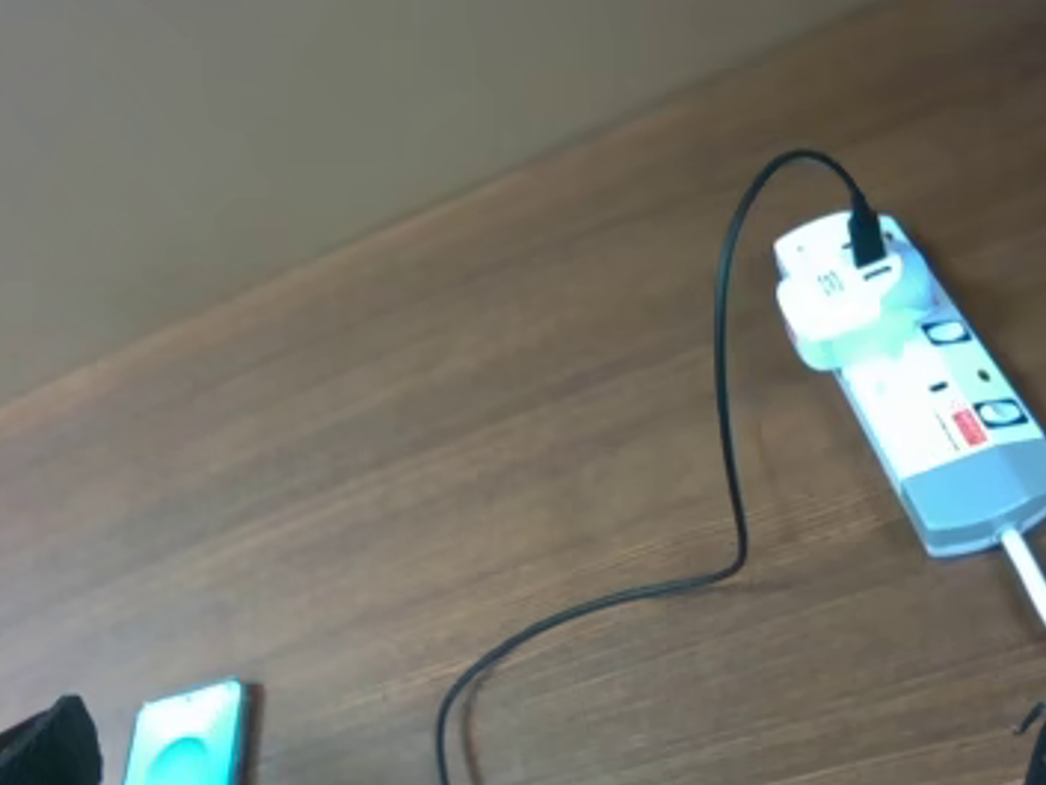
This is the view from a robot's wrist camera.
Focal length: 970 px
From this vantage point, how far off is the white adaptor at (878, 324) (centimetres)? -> 44.9 centimetres
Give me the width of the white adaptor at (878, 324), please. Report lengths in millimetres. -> 68 millimetres
